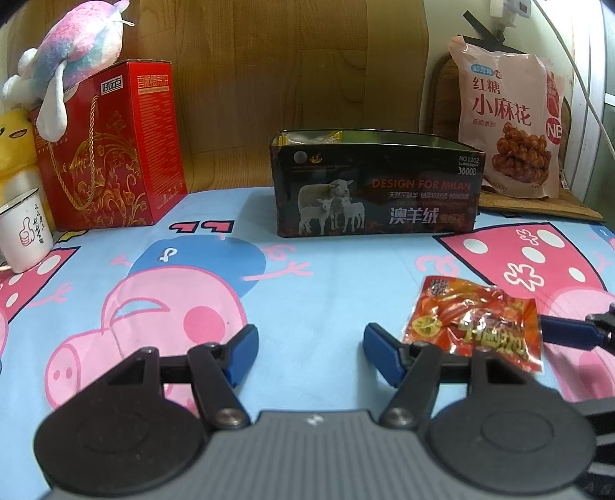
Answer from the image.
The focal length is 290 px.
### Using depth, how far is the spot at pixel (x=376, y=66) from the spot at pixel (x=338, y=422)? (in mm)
about 408 mm

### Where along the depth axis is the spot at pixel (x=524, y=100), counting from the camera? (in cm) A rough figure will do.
about 28 cm

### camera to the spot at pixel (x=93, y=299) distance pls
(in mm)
about 184 mm

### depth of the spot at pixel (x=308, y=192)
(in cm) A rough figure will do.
about 23 cm

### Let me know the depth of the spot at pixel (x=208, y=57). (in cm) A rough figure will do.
about 29 cm

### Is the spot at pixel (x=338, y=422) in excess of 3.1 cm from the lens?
yes

